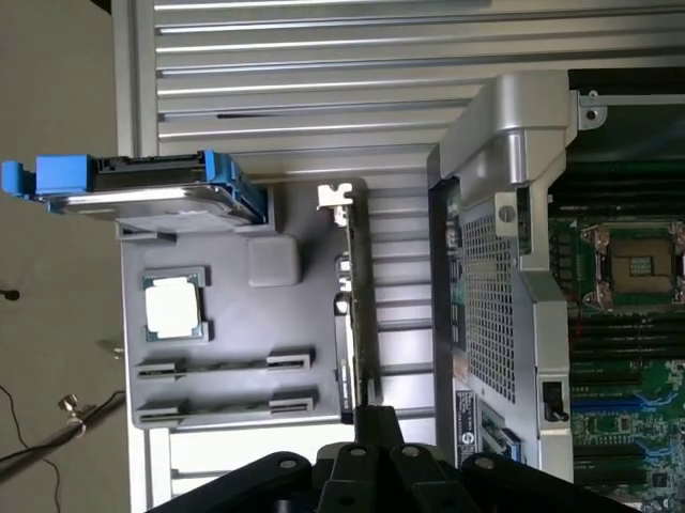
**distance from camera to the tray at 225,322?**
About 0.367m.

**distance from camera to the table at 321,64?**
About 0.387m.

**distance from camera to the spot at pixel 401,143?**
About 0.384m.

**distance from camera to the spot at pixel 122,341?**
About 1.215m.

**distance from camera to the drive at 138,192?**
About 0.225m.

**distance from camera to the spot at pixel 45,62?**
About 1.275m.

